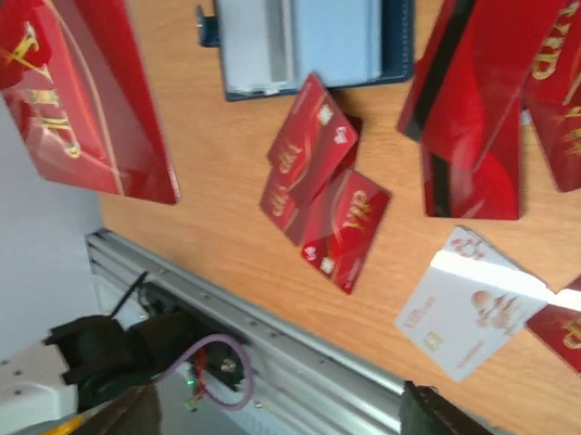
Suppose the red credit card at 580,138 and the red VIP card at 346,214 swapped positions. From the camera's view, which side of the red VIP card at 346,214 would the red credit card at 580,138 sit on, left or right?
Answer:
left
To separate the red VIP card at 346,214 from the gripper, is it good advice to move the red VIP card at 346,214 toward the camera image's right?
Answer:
yes
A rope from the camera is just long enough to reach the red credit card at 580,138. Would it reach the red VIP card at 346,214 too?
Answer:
no
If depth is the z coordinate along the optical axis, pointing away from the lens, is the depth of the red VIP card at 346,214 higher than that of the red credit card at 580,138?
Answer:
yes
